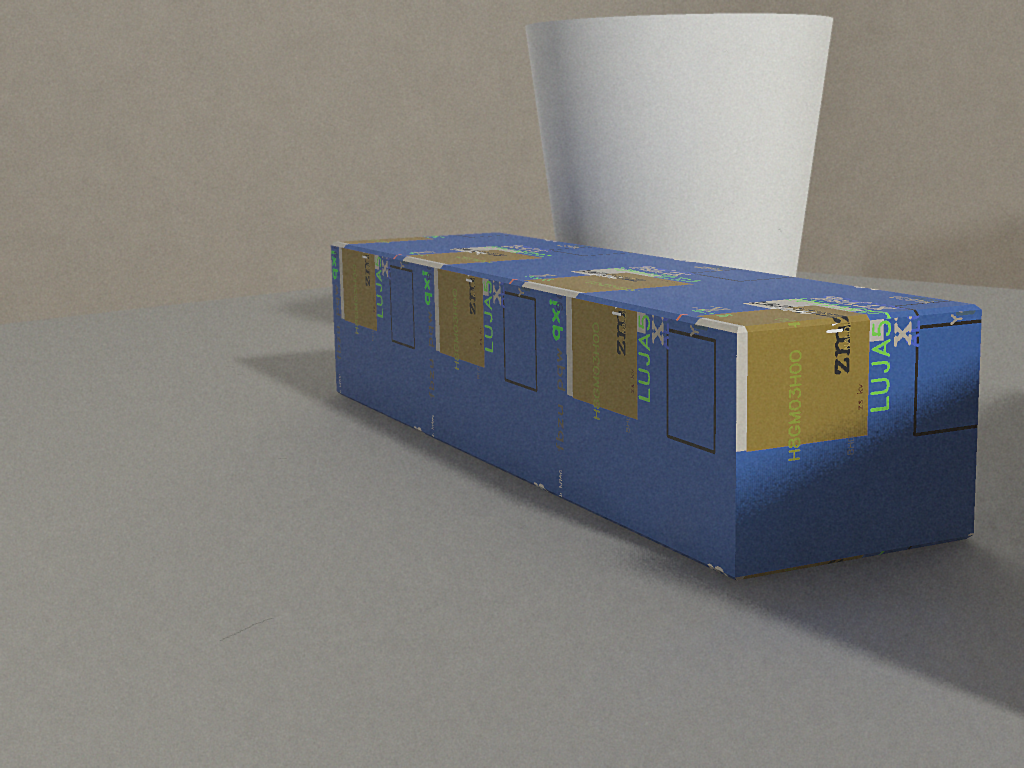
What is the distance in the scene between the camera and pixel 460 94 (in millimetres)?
2945

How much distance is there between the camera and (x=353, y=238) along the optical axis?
294.5cm

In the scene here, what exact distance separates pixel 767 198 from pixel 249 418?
0.434ft

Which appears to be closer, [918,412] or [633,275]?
[918,412]

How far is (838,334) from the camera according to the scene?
0.740 feet

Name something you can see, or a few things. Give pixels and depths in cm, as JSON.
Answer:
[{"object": "cup", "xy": [681, 132], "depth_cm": 35.1}]

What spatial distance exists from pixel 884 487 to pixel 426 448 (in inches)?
4.40

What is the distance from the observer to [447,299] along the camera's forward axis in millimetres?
310

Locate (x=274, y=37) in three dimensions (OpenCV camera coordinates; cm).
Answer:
(-44.5, -64.9, 284.7)

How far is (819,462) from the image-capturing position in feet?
0.747

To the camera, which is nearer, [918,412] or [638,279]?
[918,412]

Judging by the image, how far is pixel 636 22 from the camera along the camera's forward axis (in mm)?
345

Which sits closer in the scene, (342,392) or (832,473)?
(832,473)

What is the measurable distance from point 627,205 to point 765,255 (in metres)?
0.036

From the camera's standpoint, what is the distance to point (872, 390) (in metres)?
0.230

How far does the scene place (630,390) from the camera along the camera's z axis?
9.71 inches

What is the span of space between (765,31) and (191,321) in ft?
0.803

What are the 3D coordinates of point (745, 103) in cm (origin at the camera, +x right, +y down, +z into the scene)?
(5.4, -6.5, 35.1)
